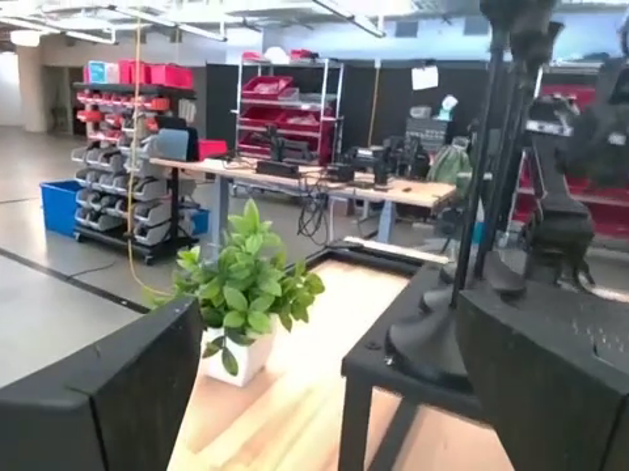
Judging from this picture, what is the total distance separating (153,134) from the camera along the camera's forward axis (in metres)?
2.748

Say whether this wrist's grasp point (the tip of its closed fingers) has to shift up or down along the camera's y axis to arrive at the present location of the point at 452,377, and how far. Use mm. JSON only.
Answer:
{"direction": "down", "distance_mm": 51}

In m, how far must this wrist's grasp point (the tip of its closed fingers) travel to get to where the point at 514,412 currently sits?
0.045

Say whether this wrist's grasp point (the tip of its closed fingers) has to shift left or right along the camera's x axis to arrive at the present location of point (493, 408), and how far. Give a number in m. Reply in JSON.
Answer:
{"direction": "right", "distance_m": 0.033}

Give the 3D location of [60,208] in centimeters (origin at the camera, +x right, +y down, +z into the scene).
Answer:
(-205.4, -21.9, 332.3)

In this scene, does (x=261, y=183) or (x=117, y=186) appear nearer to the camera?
(x=261, y=183)

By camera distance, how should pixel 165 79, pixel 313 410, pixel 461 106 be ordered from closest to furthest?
pixel 313 410
pixel 165 79
pixel 461 106

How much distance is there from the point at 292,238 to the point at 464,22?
295.2 cm

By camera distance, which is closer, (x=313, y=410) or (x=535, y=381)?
(x=535, y=381)

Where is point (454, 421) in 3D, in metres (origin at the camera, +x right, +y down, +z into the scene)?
(0.128, 0.172, 0.394)

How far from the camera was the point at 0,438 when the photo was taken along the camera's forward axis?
0.041 metres

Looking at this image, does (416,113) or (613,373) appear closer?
(613,373)

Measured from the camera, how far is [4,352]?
1.803 m

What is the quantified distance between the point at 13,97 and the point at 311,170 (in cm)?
507.0

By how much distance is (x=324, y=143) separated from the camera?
4985mm

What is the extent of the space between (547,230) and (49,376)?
71.2 centimetres

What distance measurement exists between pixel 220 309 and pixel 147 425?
30.6 cm

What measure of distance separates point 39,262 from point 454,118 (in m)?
4.000

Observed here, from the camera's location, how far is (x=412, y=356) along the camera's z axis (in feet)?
0.740

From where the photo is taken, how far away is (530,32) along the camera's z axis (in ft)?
0.739

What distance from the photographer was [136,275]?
2.804 metres

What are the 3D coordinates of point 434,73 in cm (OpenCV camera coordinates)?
(125.5, -170.2, 452.1)

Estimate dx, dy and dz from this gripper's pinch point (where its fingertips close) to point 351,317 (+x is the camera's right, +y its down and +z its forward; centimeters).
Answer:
(4.6, 9.3, 47.9)

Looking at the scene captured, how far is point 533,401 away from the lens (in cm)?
7.9

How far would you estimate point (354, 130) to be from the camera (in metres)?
4.892

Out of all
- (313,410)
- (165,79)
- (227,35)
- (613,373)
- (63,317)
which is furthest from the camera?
(227,35)

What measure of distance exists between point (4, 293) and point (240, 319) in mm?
2604
